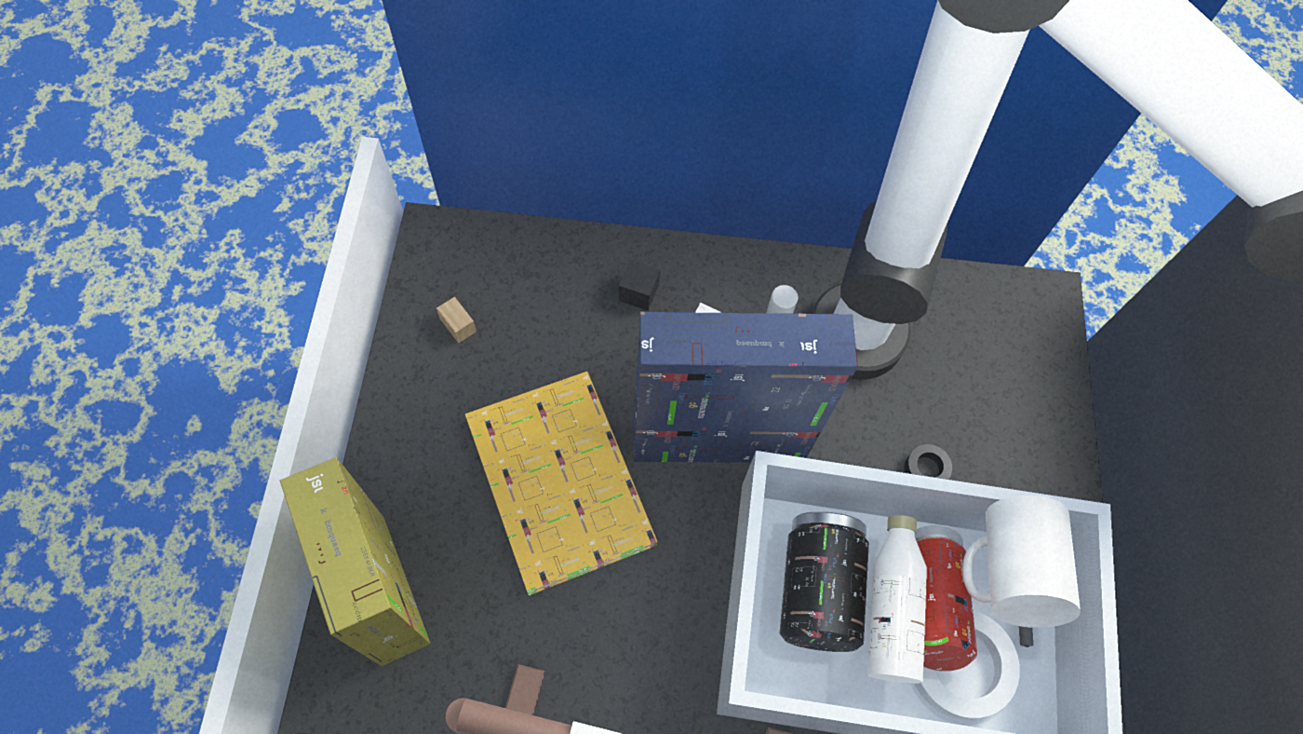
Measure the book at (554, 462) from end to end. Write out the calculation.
Actual size ≈ 22.6 cm
Edge pixels: (529, 391), (593, 569)
Size in the image = √((593 − 529)² + (569 − 391)²) = 189 px
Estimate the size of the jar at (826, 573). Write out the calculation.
Actual size ≈ 14.5 cm
Edge pixels: (820, 650), (832, 512)
Size in the image = √((832 − 820)² + (650 − 512)²) = 139 px
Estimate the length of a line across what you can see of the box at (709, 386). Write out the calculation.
Actual size ≈ 20.5 cm
Edge pixels: (636, 386), (844, 388)
Size in the image = √((844 − 636)² + (388 − 386)²) = 208 px
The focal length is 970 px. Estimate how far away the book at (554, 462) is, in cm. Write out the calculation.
Depth = focal length × actual size / size in the image = 970 × 22.6 / 189 = 116.0 cm
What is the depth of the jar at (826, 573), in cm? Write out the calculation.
Depth = focal length × actual size / size in the image = 970 × 14.5 / 139 = 101.2 cm
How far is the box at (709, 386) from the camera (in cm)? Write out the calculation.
Depth = focal length × actual size / size in the image = 970 × 20.5 / 208 = 95.6 cm
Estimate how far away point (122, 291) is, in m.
2.110
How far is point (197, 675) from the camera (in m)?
1.791
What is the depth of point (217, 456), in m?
1.964
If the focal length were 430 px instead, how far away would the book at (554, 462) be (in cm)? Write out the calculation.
Depth = focal length × actual size / size in the image = 430 × 22.6 / 189 = 51.4 cm
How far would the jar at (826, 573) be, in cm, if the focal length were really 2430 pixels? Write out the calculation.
Depth = focal length × actual size / size in the image = 2430 × 14.5 / 139 = 253.5 cm
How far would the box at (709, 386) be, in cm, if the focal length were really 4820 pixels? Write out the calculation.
Depth = focal length × actual size / size in the image = 4820 × 20.5 / 208 = 475.0 cm
